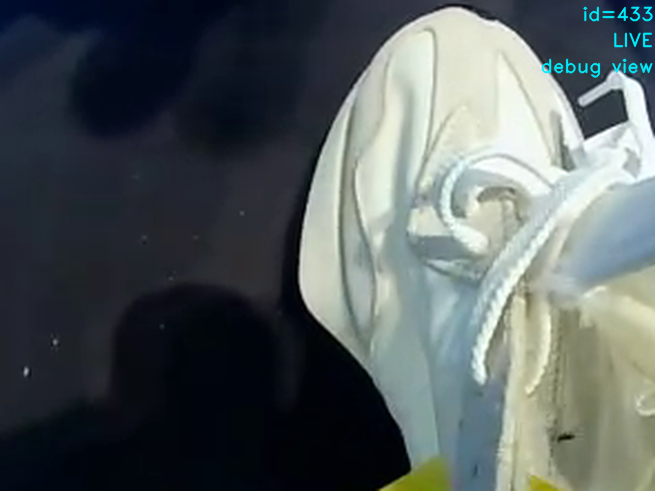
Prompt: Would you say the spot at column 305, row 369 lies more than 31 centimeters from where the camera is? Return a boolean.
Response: false

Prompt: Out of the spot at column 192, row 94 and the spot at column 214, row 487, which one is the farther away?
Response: the spot at column 192, row 94

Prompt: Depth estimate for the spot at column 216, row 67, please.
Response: 22.2 centimeters

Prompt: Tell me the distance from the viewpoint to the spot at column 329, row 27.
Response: 23.7 centimeters

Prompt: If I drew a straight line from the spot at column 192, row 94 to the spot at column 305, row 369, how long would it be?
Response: 13.9 centimeters

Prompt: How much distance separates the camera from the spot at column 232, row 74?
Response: 22.2 centimeters

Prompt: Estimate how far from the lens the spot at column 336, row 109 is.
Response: 22.4 centimeters

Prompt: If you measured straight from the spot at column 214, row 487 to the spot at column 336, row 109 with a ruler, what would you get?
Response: 17.8 centimeters

